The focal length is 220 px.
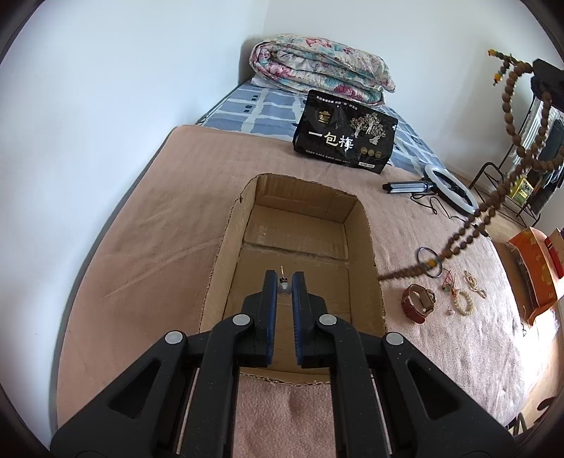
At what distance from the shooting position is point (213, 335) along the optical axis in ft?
0.226

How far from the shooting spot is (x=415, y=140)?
35.53 inches

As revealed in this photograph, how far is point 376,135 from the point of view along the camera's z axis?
45.8 cm

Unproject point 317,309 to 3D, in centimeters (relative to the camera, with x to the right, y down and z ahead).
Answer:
(1.5, 3.8, 8.8)

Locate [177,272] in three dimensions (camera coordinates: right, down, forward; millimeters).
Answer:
(-132, 64, 246)

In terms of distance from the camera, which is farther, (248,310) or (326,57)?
(326,57)

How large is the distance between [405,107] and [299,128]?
1.455 meters

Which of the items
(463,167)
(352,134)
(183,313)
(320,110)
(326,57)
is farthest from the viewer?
(463,167)

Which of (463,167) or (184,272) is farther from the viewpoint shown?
(463,167)

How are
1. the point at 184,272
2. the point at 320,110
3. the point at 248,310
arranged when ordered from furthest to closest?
the point at 320,110 > the point at 184,272 > the point at 248,310

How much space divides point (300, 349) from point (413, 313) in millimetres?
274

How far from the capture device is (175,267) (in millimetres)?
250

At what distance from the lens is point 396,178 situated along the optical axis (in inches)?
20.39

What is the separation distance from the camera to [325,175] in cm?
45.5

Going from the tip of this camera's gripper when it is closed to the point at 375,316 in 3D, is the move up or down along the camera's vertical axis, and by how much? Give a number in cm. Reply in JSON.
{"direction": "down", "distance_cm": 6.7}

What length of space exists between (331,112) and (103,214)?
1.592 ft

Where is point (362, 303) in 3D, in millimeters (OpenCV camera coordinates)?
(96, 98, 237)

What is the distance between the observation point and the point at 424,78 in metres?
1.110

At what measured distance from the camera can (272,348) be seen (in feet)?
0.236

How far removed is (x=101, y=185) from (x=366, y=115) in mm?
540

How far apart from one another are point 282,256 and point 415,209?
0.360 meters

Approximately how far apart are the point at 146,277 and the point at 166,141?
335 millimetres

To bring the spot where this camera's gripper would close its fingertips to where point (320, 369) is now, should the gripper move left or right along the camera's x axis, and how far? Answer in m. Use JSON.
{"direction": "right", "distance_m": 0.042}

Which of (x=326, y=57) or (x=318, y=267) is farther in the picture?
(x=326, y=57)

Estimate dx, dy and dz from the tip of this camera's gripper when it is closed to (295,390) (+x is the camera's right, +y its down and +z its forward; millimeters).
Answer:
(14, 148, 53)

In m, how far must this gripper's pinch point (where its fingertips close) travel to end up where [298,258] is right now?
0.166

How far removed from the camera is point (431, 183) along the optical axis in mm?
525
